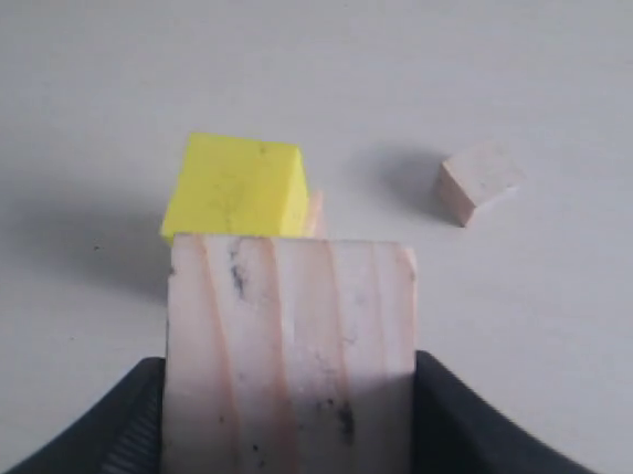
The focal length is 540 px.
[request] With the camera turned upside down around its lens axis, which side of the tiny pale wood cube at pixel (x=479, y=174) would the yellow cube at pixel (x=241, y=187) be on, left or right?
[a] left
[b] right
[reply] [b] right
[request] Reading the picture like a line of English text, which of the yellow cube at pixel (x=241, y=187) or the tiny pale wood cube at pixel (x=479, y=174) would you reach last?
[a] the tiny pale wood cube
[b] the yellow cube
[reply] [a] the tiny pale wood cube
